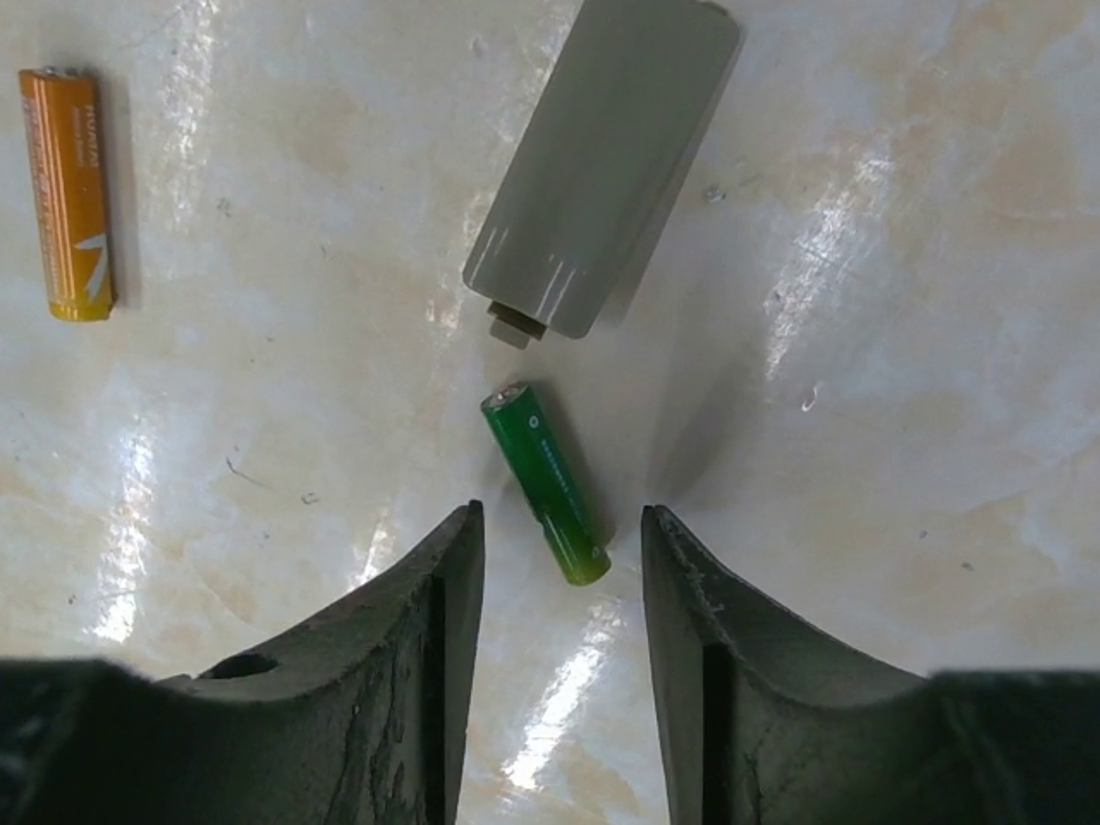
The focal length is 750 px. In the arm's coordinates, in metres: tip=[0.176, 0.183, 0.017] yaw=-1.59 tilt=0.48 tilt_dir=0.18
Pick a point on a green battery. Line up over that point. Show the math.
Green battery: pixel (513, 408)
Spot straight below the gripper: (561, 520)
Offset right in the image ≈ -0.009 m
Offset up in the image ≈ 0.024 m
Image right, in the arm's axes = (cos(yaw), sin(yaw)) = (cos(-1.59), sin(-1.59)) = (-0.019, -1.000)
Image up, in the arm's axes = (-sin(yaw), cos(yaw)) = (1.000, -0.019)
Move = offset right * image right + offset up * image up = -0.009 * (-0.019, -1.000) + 0.024 * (1.000, -0.019) = (0.024, 0.009) m
New position = tip + move = (0.176, 0.183) + (0.024, 0.009) = (0.200, 0.192) m
Distance to move = sqrt(0.024^2 + 0.009^2) = 0.026 m
Lined up before the move (within 0.02 m)? 0.026 >= 0.02, so no
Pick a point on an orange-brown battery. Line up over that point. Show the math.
Orange-brown battery: pixel (62, 119)
Spot straight below the gripper: (561, 520)
Offset right in the image ≈ -0.083 m
Offset up in the image ≈ 0.074 m
Image right, in the arm's axes = (cos(yaw), sin(yaw)) = (cos(-1.59), sin(-1.59)) = (-0.019, -1.000)
Image up, in the arm's axes = (-sin(yaw), cos(yaw)) = (1.000, -0.019)
Move = offset right * image right + offset up * image up = -0.083 * (-0.019, -1.000) + 0.074 * (1.000, -0.019) = (0.076, 0.082) m
New position = tip + move = (0.176, 0.183) + (0.076, 0.082) = (0.252, 0.265) m
Distance to move = sqrt(0.076^2 + 0.082^2) = 0.112 m
Lined up before the move (within 0.02 m)? 0.112 >= 0.02, so no
